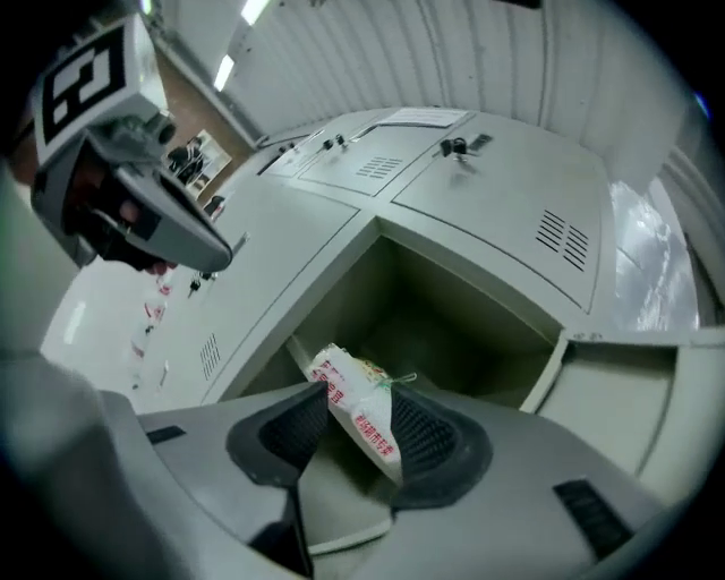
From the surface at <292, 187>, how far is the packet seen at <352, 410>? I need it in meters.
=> ~0.42 m
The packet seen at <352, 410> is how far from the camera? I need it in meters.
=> ~0.15 m
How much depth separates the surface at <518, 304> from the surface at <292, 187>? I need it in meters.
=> ~0.21 m
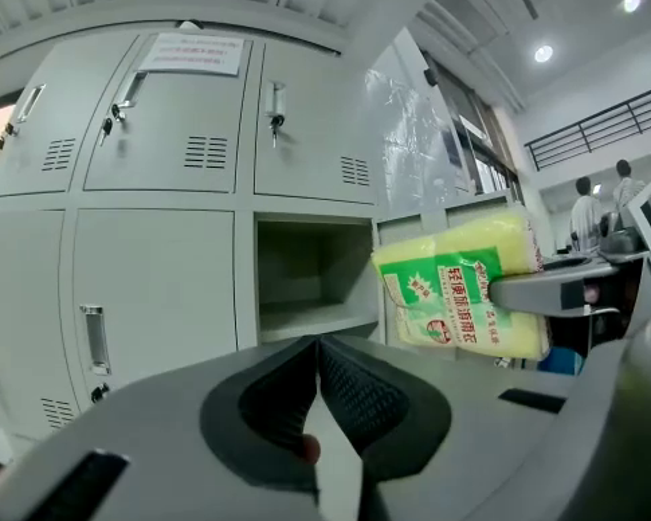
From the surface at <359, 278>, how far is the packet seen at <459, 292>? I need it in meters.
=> ~0.38 m
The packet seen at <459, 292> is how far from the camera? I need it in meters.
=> ~0.17 m
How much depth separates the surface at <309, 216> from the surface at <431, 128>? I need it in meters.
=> ~0.31 m
